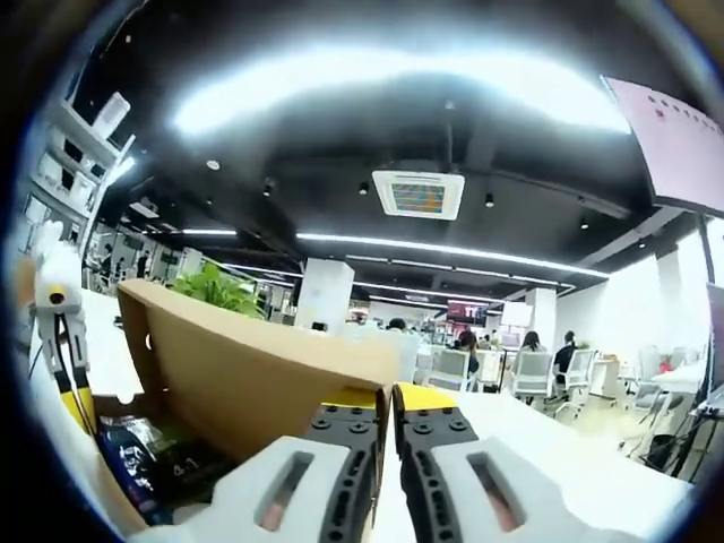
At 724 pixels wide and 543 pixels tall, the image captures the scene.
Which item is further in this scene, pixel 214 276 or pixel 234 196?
pixel 234 196

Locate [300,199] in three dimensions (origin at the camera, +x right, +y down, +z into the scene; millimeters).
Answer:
(-1165, -1103, 3185)

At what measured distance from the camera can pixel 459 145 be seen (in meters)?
1.95

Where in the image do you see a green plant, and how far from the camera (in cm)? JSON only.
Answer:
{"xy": [226, 289], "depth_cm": 65.0}

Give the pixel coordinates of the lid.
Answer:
(249, 373)

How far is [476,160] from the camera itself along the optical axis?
6.833ft

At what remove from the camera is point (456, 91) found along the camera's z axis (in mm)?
1395

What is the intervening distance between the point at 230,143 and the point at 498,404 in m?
3.31

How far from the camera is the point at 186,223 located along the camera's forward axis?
13.536ft

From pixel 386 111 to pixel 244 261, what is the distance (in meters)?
4.81

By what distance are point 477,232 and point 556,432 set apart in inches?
133.15

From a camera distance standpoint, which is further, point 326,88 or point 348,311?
point 348,311

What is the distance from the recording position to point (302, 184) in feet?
9.36

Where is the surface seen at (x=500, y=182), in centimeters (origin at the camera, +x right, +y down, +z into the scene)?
(136.2, -105.8, 230.9)

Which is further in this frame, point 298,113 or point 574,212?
point 574,212

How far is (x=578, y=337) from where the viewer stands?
3.96m

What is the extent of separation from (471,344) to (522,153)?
2.11m

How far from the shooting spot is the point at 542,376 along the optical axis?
215.3 centimetres

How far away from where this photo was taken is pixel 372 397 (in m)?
0.09
